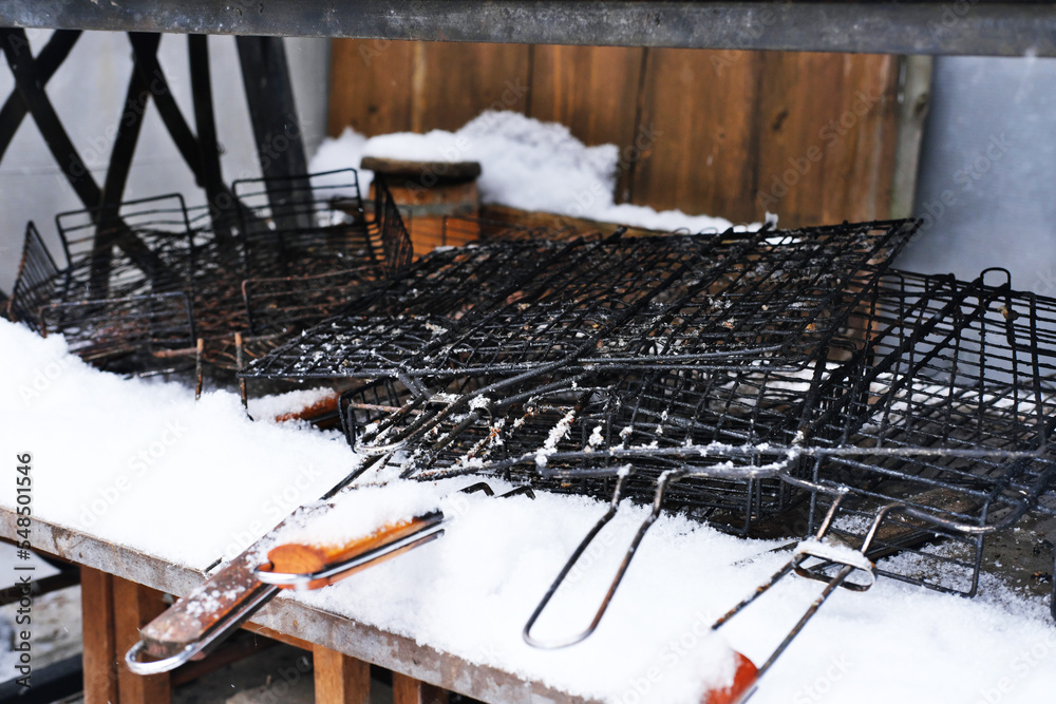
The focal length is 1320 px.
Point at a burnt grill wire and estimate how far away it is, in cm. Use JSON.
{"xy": [602, 305], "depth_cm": 82.6}
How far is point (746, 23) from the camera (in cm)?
56.6
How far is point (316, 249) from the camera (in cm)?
111.0
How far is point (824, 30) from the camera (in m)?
0.555
